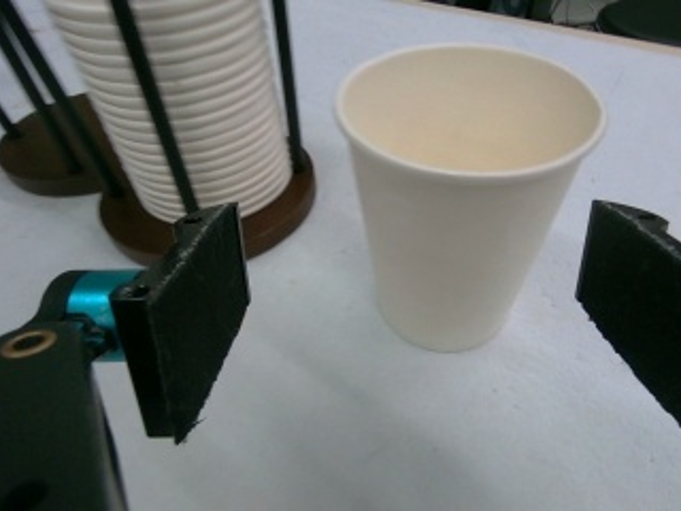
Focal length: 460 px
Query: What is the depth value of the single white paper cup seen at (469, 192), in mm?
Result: approximately 114 mm
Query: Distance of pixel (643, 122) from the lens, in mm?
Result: approximately 273 mm
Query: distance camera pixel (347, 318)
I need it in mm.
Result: approximately 188 mm
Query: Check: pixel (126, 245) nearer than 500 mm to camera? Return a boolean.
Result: true
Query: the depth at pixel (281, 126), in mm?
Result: approximately 221 mm
